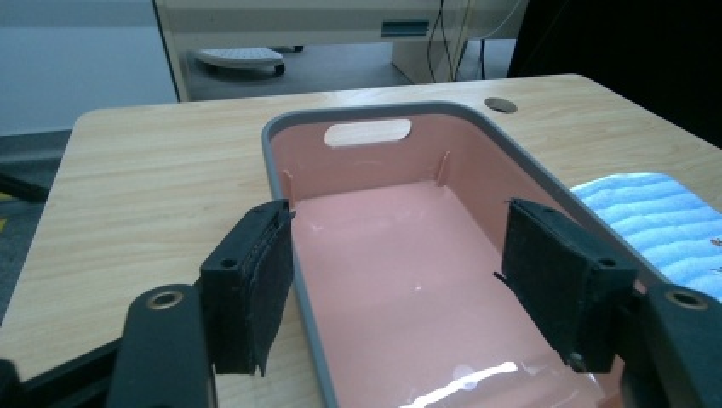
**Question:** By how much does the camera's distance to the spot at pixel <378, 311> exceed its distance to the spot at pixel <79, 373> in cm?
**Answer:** 21.2

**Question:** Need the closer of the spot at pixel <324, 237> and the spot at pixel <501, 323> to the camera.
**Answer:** spot at pixel <501, 323>

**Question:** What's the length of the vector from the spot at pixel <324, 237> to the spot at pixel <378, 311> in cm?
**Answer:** 8.3

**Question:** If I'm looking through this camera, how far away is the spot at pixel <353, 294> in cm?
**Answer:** 27.8

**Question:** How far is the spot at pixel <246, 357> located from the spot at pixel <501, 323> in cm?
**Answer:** 24.3

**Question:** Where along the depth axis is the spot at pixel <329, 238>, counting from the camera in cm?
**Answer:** 31.8

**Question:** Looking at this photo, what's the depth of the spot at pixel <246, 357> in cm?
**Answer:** 7.1

